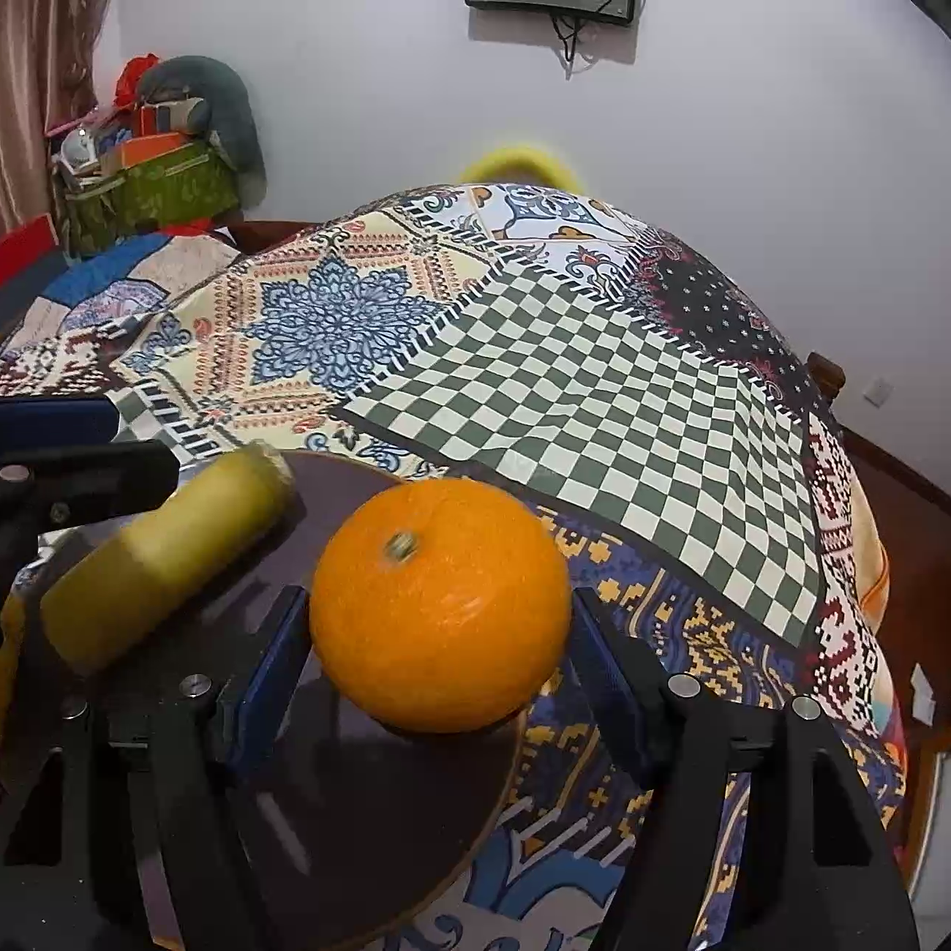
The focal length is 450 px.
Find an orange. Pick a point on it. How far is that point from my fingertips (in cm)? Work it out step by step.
Where the fingertips would meet: at (438, 610), depth: about 12.9 cm
Orange: at (440, 606), depth: about 8.7 cm
Ahead = object depth - fingertip depth = 8.7 - 12.9 = -4.2 cm
Right of the fingertips: about 0.0 cm
Down from the fingertips: about -1.3 cm
Total distance = sqrt(ahead^2 + right^2 + down^2) = sqrt((-4.2)^2 + 0.0^2 + (-1.3)^2) = 4.4 cm
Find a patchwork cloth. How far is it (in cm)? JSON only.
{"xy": [595, 410], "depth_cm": 23.1}
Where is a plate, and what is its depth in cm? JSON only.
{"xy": [338, 806], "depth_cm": 10.1}
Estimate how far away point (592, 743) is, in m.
0.120
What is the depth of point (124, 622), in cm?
12.2
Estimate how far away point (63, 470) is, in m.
0.073
